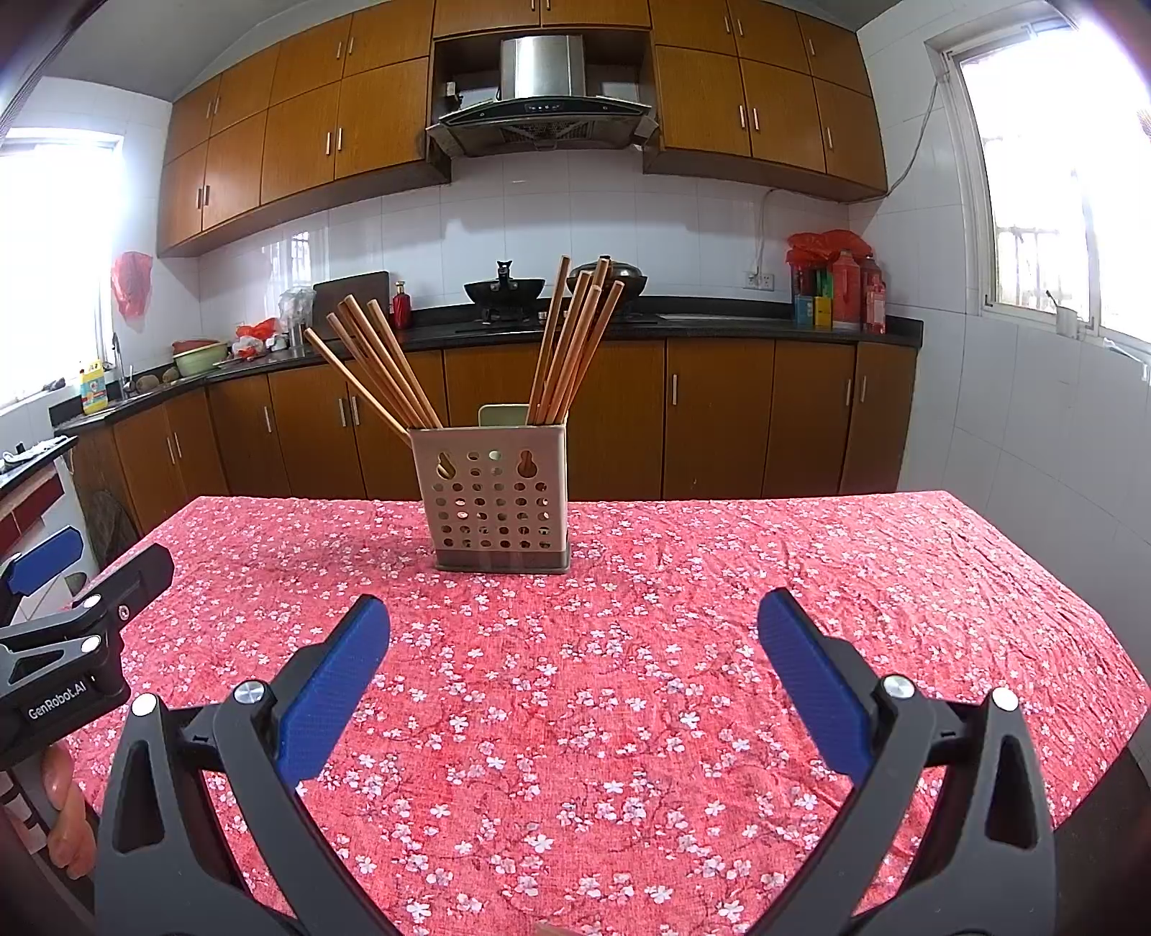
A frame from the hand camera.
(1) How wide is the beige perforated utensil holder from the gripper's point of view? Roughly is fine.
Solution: 13 centimeters
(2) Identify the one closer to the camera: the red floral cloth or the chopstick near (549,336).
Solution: the red floral cloth
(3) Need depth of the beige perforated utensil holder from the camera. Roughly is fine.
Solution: 37 centimeters
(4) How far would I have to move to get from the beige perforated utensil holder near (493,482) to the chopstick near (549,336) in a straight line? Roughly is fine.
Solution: 13 centimeters
